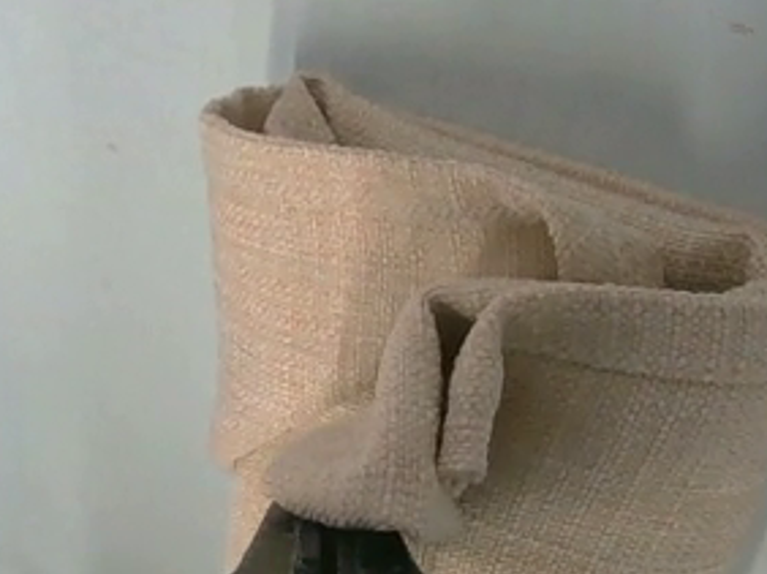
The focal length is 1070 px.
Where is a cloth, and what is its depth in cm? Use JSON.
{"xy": [512, 357], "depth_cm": 12.8}
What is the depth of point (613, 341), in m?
0.12
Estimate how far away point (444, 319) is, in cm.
13.2
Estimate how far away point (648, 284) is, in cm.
13.2
